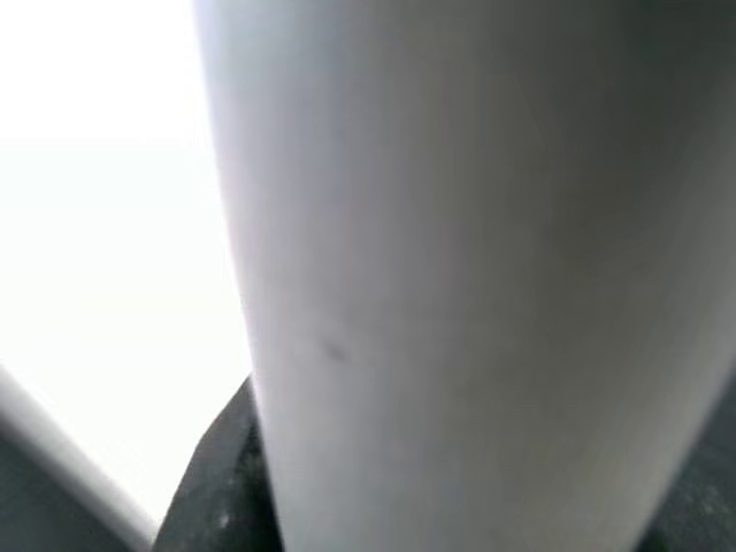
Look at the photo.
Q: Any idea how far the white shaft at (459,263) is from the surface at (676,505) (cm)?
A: 5.0 centimeters.
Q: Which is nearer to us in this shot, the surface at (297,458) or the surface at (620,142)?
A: The surface at (620,142).
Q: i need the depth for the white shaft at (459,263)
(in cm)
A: 4.5 centimeters.
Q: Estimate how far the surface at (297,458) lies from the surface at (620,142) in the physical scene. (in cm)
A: 5.5 centimeters.
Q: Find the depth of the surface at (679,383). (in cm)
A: 6.0 centimeters.
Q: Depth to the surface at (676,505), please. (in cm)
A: 6.3 centimeters.
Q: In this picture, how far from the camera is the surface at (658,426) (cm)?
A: 6.2 centimeters.
